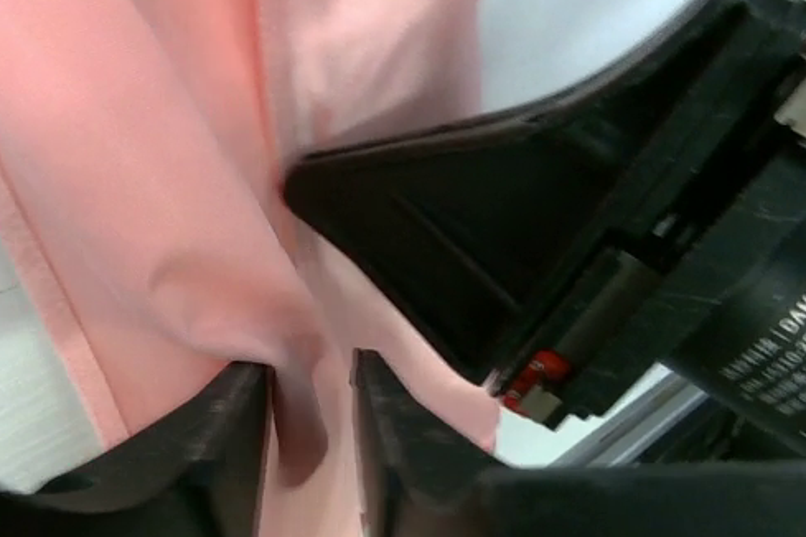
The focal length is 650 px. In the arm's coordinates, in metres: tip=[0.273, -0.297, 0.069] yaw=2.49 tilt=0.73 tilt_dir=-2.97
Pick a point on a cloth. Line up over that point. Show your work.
Cloth: at (124, 51)
Going straight down, the gripper lands at: (269, 323)
Offset right in the image ≈ -0.023 m
Offset up in the image ≈ 0.067 m
Image right, in the arm's axes = (cos(yaw), sin(yaw)) = (cos(2.49), sin(2.49)) = (-0.795, 0.606)
Image up, in the arm's axes = (-sin(yaw), cos(yaw)) = (-0.606, -0.795)
Move = offset right * image right + offset up * image up = -0.023 * (-0.795, 0.606) + 0.067 * (-0.606, -0.795) = (-0.022, -0.067) m
Goal = tip + move = (0.273, -0.297) + (-0.022, -0.067) = (0.251, -0.364) m
Distance to move = sqrt((-0.022)^2 + (-0.067)^2) = 0.071 m
Lined up before moving (within 0.02 m)? 0.071 >= 0.02, so no
